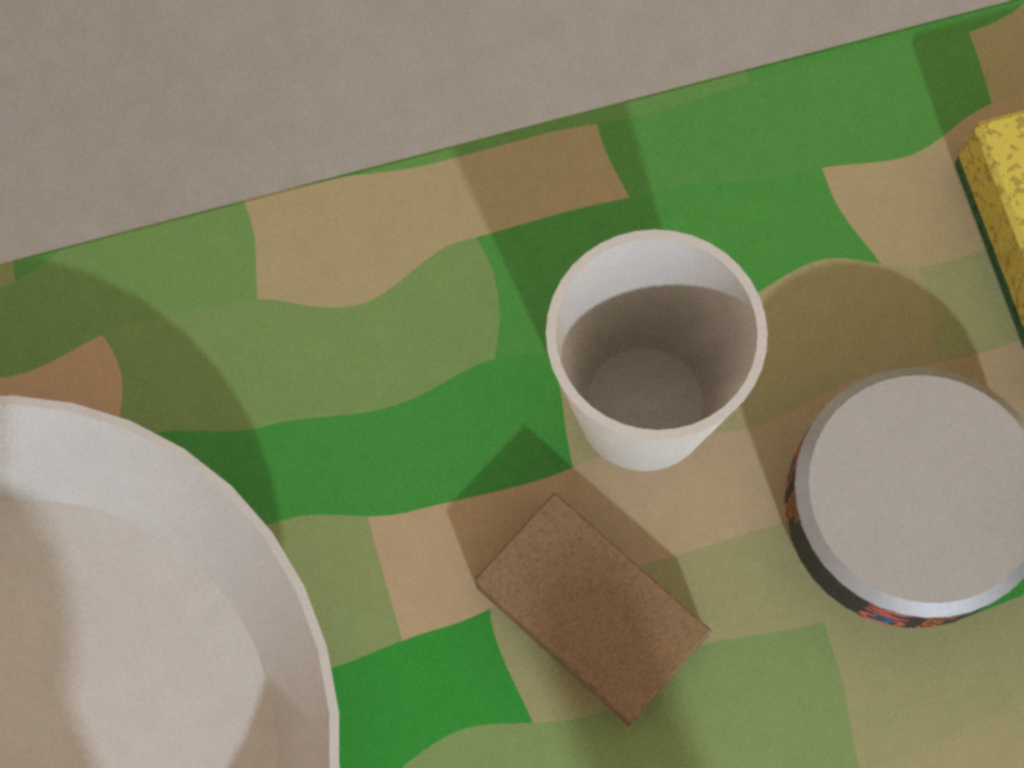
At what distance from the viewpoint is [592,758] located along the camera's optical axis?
1.750ft

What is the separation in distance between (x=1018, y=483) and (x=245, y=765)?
0.901 ft

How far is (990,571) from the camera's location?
0.51 meters

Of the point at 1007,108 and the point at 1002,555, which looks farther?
the point at 1007,108

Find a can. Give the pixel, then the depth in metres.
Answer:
(911, 498), 0.519 metres

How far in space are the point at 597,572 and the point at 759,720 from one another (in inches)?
2.96

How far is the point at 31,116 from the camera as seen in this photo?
56.70 inches

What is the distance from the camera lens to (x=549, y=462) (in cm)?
56.3

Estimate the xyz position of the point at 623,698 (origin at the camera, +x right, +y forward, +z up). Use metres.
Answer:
(0.037, 0.519, -0.103)

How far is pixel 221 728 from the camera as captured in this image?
536mm

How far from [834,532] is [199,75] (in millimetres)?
1062

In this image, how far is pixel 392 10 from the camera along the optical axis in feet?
4.78

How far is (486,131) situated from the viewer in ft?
4.66

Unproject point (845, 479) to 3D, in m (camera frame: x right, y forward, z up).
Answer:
(0.110, 0.522, -0.032)

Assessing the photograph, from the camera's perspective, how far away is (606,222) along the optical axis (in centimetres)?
58.8

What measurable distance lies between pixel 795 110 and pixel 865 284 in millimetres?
74

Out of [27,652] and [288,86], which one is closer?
[27,652]

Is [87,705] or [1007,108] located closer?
[87,705]
